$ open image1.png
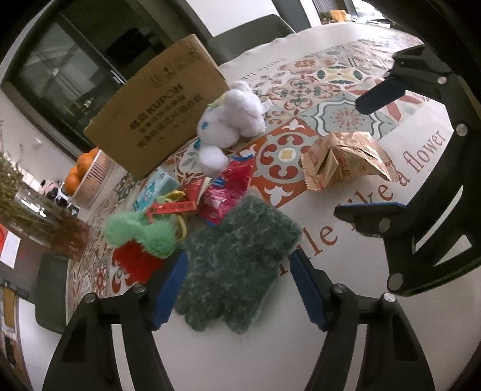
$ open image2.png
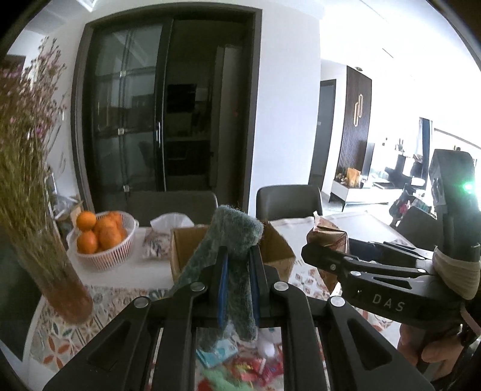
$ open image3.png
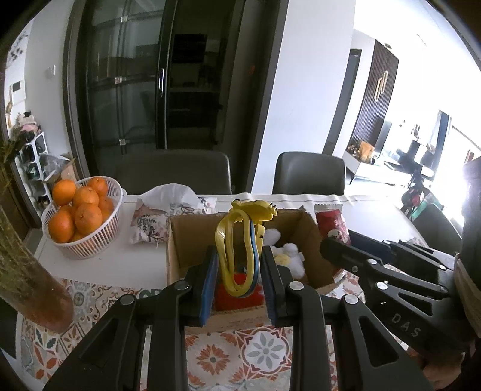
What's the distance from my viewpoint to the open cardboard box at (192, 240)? 30.2 centimeters
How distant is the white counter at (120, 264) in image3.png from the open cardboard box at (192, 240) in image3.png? 19.7 centimeters
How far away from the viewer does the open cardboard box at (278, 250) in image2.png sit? 40.9 centimeters
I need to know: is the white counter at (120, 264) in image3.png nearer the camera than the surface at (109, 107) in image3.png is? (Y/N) Y
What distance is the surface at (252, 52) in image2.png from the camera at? 110.2 centimeters
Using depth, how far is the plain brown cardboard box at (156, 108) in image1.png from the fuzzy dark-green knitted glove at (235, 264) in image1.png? 25.1 centimeters
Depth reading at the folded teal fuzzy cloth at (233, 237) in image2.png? 13.0 centimeters
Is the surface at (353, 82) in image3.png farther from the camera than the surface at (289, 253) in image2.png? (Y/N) Y
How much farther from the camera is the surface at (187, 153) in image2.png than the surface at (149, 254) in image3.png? 122.4 centimeters
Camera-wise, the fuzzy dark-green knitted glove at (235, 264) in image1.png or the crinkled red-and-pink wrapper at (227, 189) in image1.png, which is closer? the fuzzy dark-green knitted glove
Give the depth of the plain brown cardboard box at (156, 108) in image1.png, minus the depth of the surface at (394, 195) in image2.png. -249.1 centimeters
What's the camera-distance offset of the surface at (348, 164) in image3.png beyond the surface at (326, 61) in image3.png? 140.9 centimeters
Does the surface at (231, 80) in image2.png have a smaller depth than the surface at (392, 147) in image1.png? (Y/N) N
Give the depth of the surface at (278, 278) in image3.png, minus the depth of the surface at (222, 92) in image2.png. -132.7 centimeters
